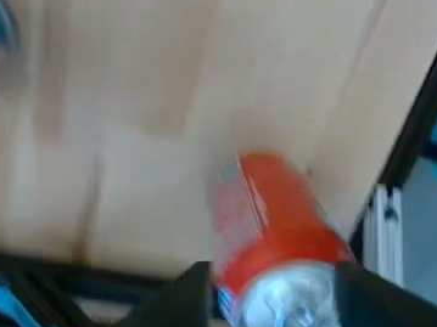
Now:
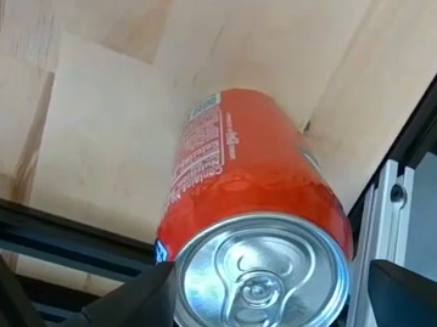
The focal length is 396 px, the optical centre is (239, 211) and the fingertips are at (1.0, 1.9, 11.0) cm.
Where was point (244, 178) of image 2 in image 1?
[275, 237]
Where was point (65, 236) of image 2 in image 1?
[130, 287]
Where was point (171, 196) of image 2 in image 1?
[224, 254]
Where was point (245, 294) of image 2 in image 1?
[289, 321]
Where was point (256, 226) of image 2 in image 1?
[288, 272]
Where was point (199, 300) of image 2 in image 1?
out of view
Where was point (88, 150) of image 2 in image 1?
[138, 213]
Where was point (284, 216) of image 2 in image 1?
[305, 261]
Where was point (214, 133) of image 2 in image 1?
[244, 197]
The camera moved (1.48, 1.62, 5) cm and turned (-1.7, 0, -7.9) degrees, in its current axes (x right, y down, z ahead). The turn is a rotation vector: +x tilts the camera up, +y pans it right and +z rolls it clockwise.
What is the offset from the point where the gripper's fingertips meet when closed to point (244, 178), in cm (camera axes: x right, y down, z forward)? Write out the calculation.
Match in image 1: (275, 237)
Lens distortion: small
With the camera's turn undone = (275, 237) rotated by (1.7, 0, 7.9) degrees = (272, 230)
Disparity in y = 230 − 178 = 52 px
Pixels from centre = 230 − 211 = 19 px
Depth = (focal length × move down − pixels from centre × move ahead) / disparity = (396 × 1.62 − 19 × 5) / 52 = (641.52 − 95) / 52 = 546.52 / 52 = 10.5 cm
Right of the camera = (x − centre x) × depth / focal length = (244 − 239) × 10.5 / 396 = 0.1 cm
Down from the camera = (y − centre y) × depth / focal length = (178 − 211) × 10.5 / 396 = -0.9 cm
Offset = (right, down, depth) − fingertips = (0.1, -0.9, 10.5) − (1.0, 1.9, 11.0) = (-0.9, -2.8, -0.5) cm
Between the fingers? no
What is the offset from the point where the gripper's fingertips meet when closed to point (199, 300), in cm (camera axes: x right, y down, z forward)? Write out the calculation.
Match in image 1: out of view, so can't triangulate
Depth ≈ 11.5 cm
Right of the camera = (x − centre x) × depth / focal length = (199 − 239) × 11.5 / 396 = -1.2 cm
Down from the camera = (y − centre y) × depth / focal length = (300 − 211) × 11.5 / 396 = 2.6 cm
Offset = (right, down, depth) − fingertips = (-1.2, 2.6, 11.5) − (1.0, 1.9, 11.0) = (-2.2, 0.7, 0.5) cm
Between the fingers? maybe
